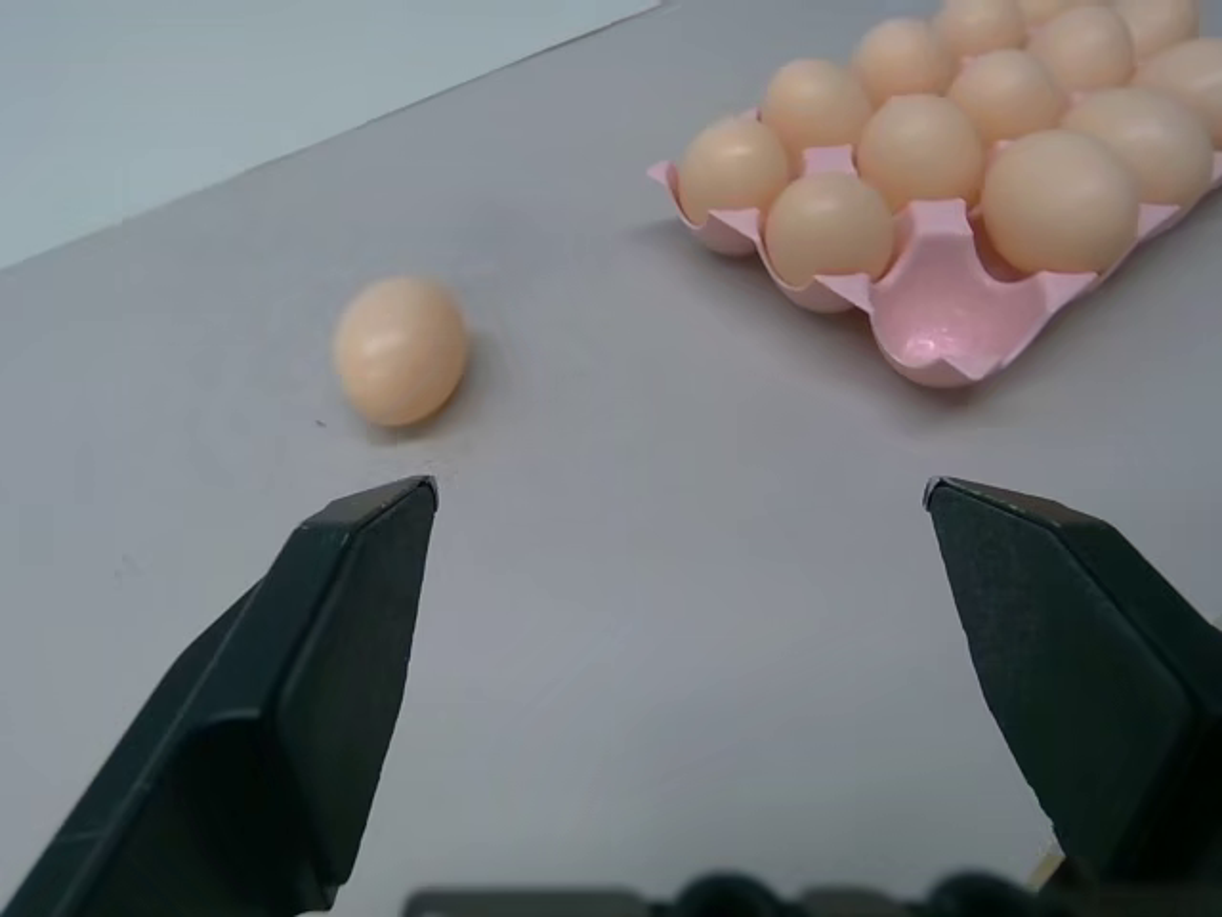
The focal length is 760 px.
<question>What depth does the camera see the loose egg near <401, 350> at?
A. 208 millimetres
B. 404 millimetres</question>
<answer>A</answer>
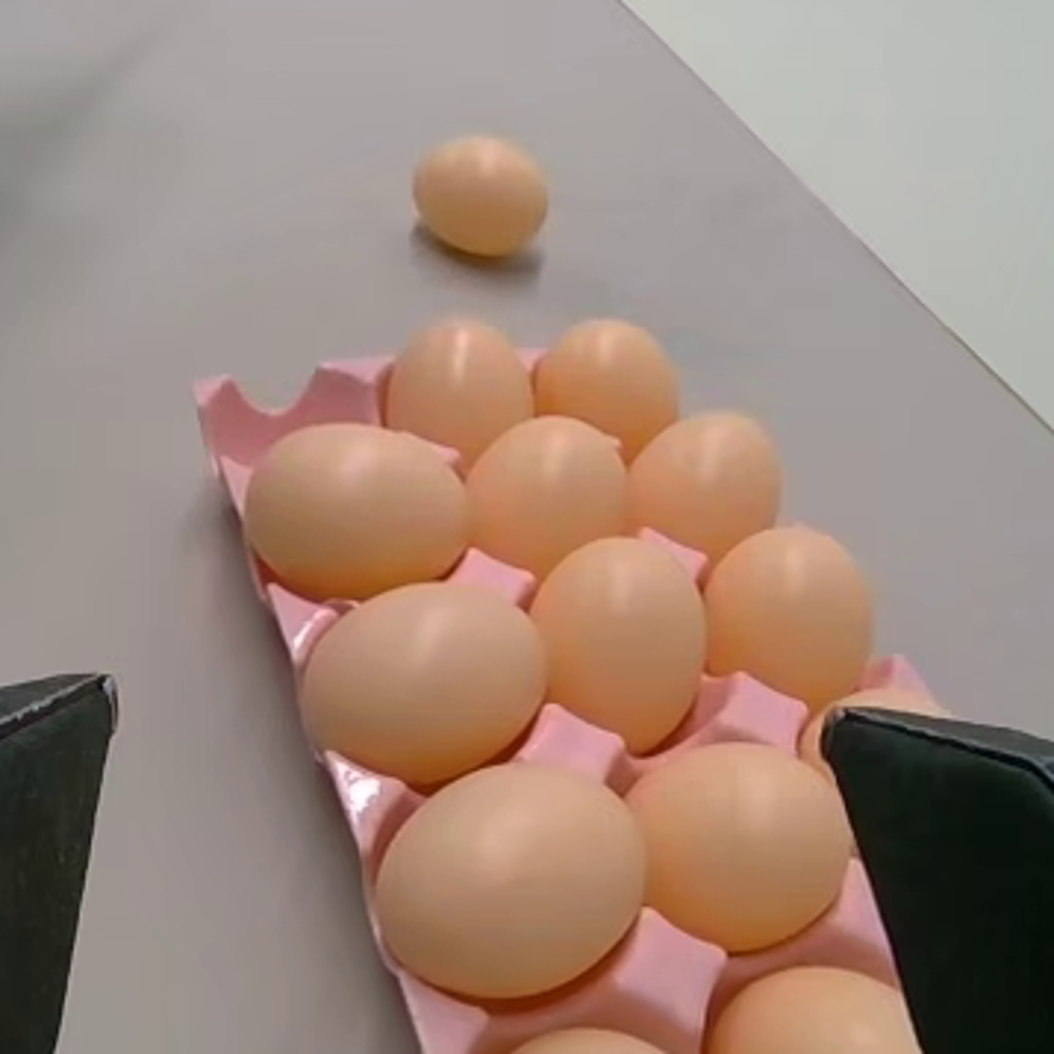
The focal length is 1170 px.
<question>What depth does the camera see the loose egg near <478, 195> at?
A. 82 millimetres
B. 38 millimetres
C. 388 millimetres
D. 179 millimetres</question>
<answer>C</answer>
